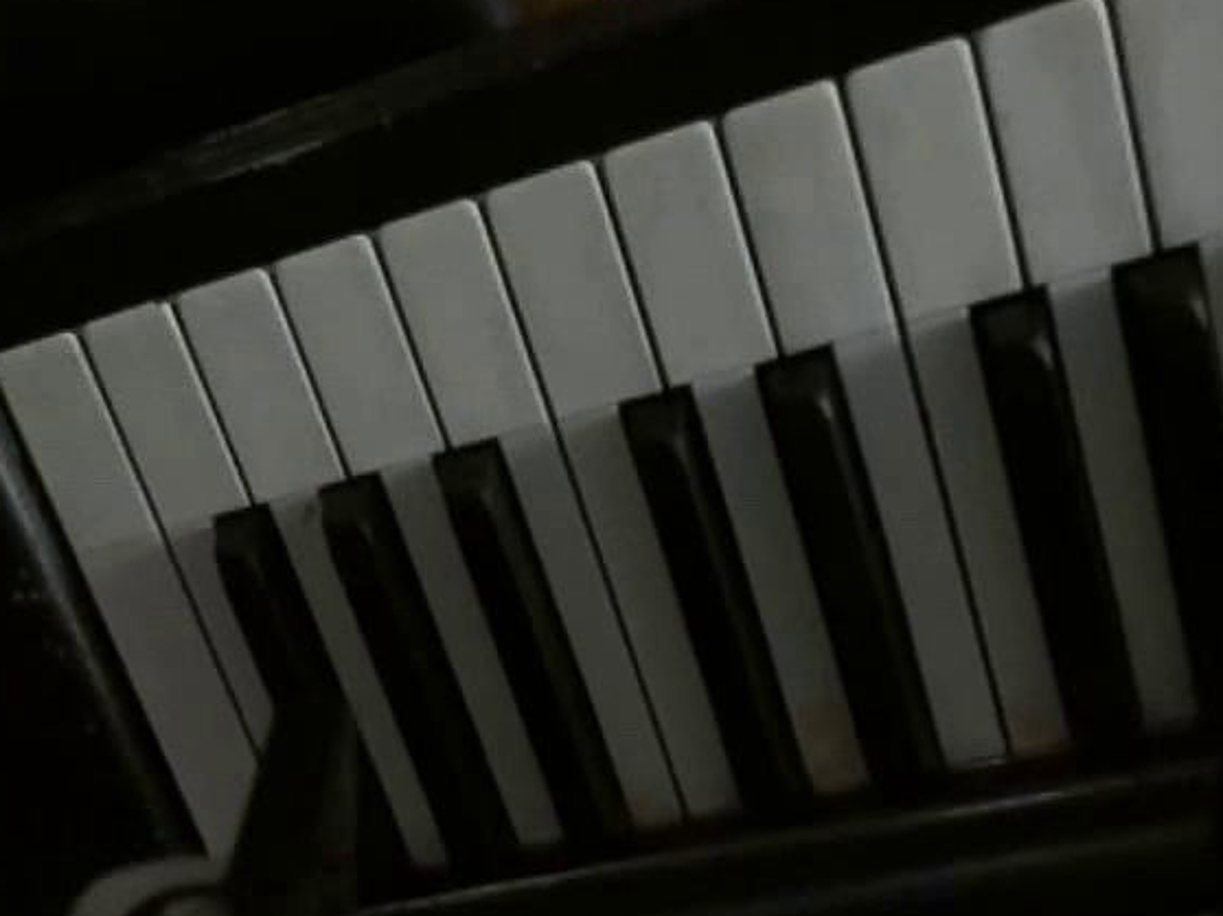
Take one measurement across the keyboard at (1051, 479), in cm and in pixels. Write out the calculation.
Real span ≈ 14.7 cm
Endpoints: (914, 49), (1137, 746)
Span in the image = √((1137 − 914)² + (746 − 49)²) = 732 px
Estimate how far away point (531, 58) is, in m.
0.326
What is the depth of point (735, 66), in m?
0.311
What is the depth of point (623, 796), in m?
0.360
